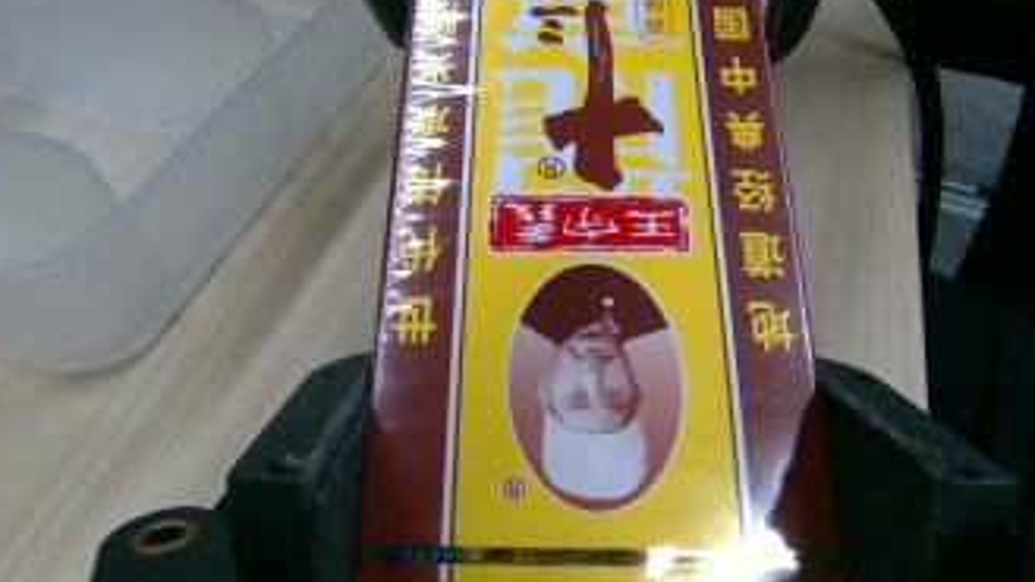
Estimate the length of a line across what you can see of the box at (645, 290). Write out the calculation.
True size ~ 5.7 cm
Edge pixels: (384, 288), (803, 292)
Size in pixels = sqrt((803 - 384)**2 + (292 - 288)**2) = 419 px
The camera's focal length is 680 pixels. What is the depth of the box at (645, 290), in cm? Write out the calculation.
Depth = focal length * true size / size in pixels = 680 * 5.7 / 419 = 9.3 cm
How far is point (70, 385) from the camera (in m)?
0.19
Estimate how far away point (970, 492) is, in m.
0.07
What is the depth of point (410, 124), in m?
0.10
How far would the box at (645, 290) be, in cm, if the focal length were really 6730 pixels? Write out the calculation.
Depth = focal length * true size / size in pixels = 6730 * 5.7 / 419 = 91.6 cm
